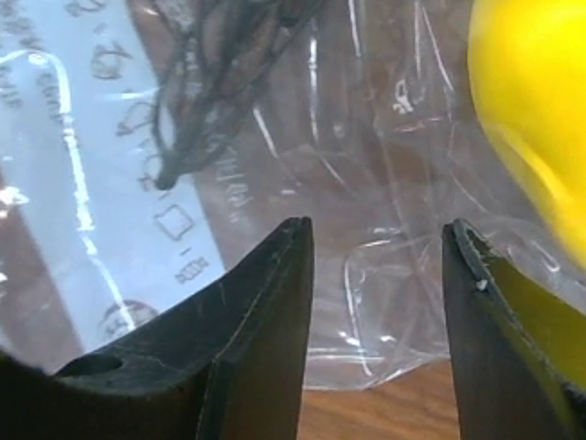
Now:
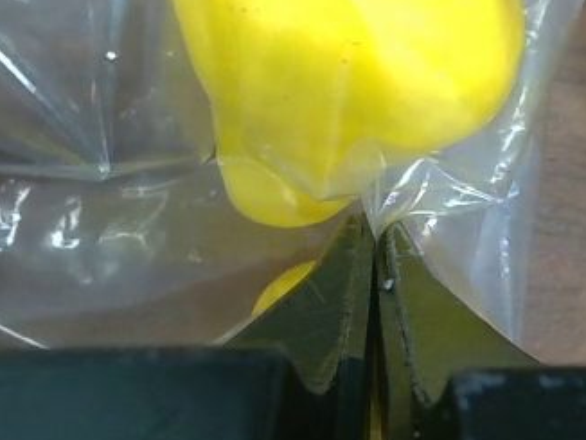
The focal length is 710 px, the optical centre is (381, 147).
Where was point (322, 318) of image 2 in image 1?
on the gripper
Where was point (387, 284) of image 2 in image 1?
on the gripper
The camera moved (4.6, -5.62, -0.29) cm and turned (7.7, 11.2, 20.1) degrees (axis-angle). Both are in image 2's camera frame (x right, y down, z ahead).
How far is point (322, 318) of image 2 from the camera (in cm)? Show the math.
In image 1: it moves with the camera, so can't triangulate
Depth by eye ~ 9.0 cm
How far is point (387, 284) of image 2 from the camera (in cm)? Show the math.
In image 1: it moves with the camera, so can't triangulate
Depth by eye ~ 10.4 cm
